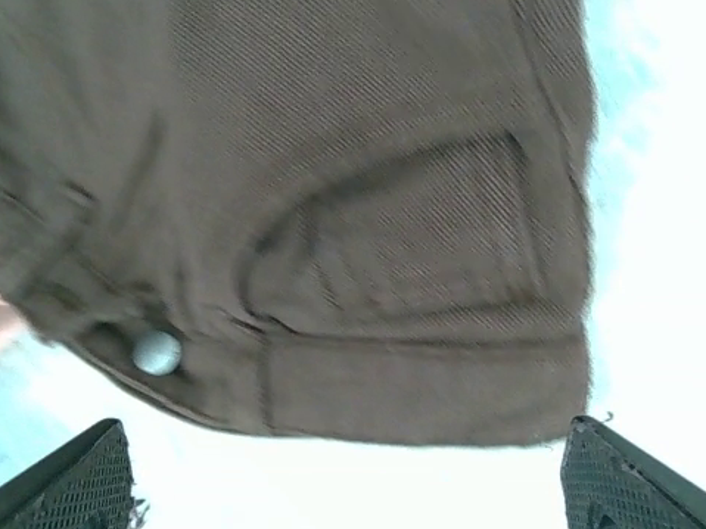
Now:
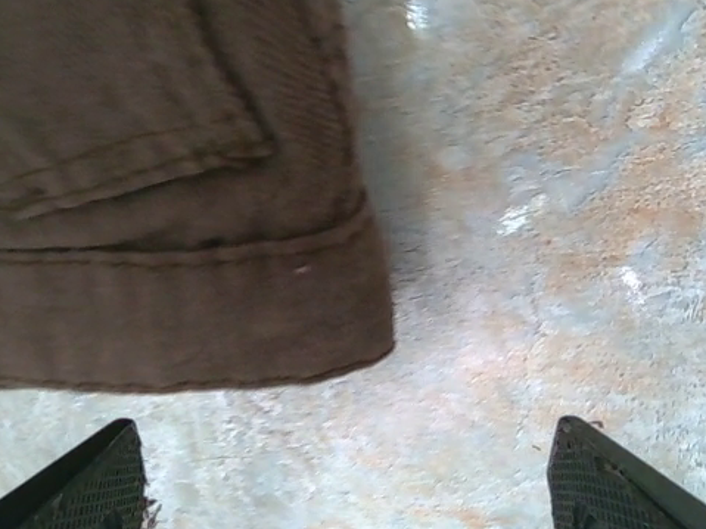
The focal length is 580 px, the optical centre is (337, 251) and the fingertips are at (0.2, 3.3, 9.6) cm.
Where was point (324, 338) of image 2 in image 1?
[546, 414]
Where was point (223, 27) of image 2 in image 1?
[535, 222]
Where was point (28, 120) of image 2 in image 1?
[390, 258]
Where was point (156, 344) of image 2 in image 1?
[425, 411]
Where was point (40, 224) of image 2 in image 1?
[365, 322]
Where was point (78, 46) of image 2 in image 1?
[444, 223]
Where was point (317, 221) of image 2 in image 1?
[562, 337]
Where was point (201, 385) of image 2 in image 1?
[449, 444]
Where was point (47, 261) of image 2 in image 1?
[352, 347]
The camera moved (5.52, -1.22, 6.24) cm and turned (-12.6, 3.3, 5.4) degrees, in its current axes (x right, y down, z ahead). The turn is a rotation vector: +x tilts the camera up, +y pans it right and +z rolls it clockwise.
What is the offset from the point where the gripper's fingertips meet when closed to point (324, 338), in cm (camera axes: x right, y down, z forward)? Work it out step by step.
In image 1: (546, 414)
Lens distortion: small
Corrected for the turn = (546, 414) rotated by (12.6, -3.3, -5.4) degrees = (511, 263)
Disparity in x = 511 − 324 = 187 px
Pixels from centre = 511 − 337 = 174 px
Depth = (focal length × move right − pixels from centre × move ahead) ÷ disparity = (580 × 5.52 − 174 × 6.24) ÷ 187 = (3201.6 − 1085.76) ÷ 187 = 2115.84 ÷ 187 = 11.3 cm
Right of the camera = (x − centre x) × depth ÷ focal length = (324 − 337) × 11.3 ÷ 580 = -0.3 cm
Down from the camera = (y − centre y) × depth ÷ focal length = (338 − 251) × 11.3 ÷ 580 = 1.7 cm
From the fingertips = (right, down, depth) − fingertips = (-0.3, 1.7, 11.3) − (0.2, 3.3, 9.6) = (-0.5, -1.6, 1.7) cm
Between the fingers? no
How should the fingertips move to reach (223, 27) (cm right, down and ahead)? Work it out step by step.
In image 1: (535, 222)
Lens distortion: small
Corrected for the turn = (535, 222) rotated by (12.6, -3.3, -5.4) degrees = (496, 75)
Disparity in x = 496 − 223 = 273 px
Pixels from centre = 496 − 337 = 159 px
Depth = (focal length × move right − pixels from centre × move ahead) ÷ disparity = (580 × 5.52 − 159 × 6.24) ÷ 273 = (3201.6 − 992.16) ÷ 273 = 2209.44 ÷ 273 = 8.1 cm
Right of the camera = (x − centre x) × depth ÷ focal length = (223 − 337) × 8.1 ÷ 580 = -1.6 cm
Down from the camera = (y − centre y) × depth ÷ focal length = (27 − 251) × 8.1 ÷ 580 = -3.1 cm
From the fingertips = (right, down, depth) − fingertips = (-1.6, -3.1, 8.1) − (0.2, 3.3, 9.6) = (-1.8, -6.4, -1.5) cm
Between the fingers? no
